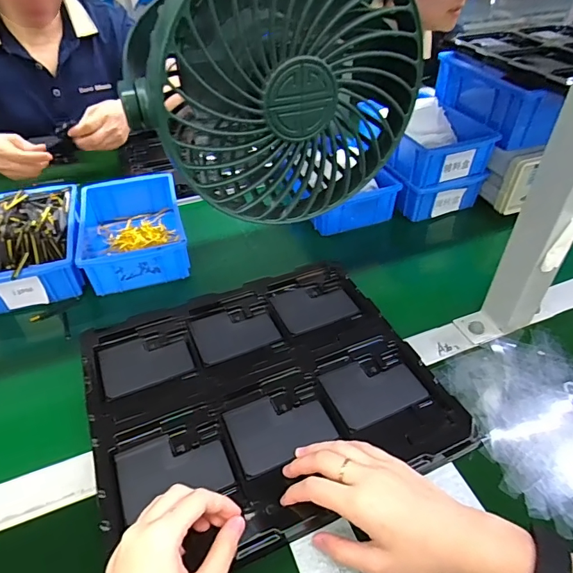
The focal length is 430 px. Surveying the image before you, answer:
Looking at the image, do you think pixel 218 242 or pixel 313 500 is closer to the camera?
pixel 313 500

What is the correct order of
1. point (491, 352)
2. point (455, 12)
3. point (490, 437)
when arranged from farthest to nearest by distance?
point (455, 12), point (491, 352), point (490, 437)

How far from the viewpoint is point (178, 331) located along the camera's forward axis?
1.618 ft

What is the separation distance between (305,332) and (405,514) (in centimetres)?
22.7

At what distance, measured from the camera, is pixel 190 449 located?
39.2 centimetres

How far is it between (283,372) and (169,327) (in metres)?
0.147

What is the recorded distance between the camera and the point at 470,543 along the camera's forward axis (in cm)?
30.0

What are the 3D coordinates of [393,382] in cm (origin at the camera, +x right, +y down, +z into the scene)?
(11.1, 10.0, 44.9)

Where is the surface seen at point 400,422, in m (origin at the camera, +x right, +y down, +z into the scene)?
(0.109, 0.130, 0.413)

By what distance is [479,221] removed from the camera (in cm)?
73.0

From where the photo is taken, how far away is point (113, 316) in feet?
1.983

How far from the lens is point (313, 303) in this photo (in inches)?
21.06

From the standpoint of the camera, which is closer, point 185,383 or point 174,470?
point 174,470

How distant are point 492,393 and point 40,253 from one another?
554 mm

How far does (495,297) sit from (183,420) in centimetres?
38.0

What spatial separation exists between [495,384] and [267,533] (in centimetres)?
28.6

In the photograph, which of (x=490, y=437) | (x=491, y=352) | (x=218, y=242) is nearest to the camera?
(x=490, y=437)

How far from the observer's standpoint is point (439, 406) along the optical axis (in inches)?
16.63

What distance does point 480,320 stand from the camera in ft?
1.737

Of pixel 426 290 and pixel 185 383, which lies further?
pixel 426 290

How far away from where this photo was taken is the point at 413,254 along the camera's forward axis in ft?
2.439

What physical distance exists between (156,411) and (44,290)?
25.4cm

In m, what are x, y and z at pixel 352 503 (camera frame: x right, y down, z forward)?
(0.048, 0.158, 0.315)
